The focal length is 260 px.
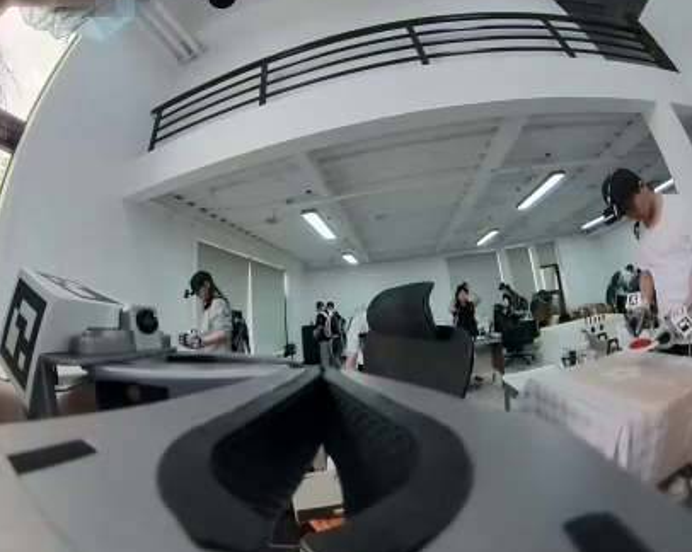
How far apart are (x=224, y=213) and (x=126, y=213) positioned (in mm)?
1365

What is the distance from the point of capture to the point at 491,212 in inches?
155.20

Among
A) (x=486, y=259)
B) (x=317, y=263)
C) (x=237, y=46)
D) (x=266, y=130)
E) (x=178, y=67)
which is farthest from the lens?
(x=317, y=263)

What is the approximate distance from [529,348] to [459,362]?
4236 millimetres

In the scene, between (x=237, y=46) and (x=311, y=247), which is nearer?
(x=237, y=46)

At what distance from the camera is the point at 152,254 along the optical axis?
99.27 inches

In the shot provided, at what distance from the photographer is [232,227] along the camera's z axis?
3.838m

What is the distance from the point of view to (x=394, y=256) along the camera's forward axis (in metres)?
4.393

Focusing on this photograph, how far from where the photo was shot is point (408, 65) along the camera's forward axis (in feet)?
5.860

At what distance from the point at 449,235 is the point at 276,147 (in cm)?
329.1

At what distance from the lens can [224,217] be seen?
136.87 inches

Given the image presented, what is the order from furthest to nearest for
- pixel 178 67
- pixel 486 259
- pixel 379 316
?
1. pixel 486 259
2. pixel 178 67
3. pixel 379 316

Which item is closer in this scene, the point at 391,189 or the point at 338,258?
the point at 391,189

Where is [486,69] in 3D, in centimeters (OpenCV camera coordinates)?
(109.1, -152.8, 145.0)

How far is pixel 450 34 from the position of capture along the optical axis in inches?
68.77

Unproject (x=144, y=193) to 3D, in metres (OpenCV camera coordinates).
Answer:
(-2.049, -0.796, 2.099)

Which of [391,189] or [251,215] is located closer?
[391,189]

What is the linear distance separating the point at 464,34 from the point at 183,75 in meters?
3.482

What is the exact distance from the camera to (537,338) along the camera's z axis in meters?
3.655

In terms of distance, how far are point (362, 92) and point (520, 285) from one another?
13.526 ft

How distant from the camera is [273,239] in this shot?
4473 mm

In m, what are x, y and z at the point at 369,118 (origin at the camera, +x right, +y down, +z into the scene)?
(0.171, -1.100, 1.602)

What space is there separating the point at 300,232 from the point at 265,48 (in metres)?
2.752
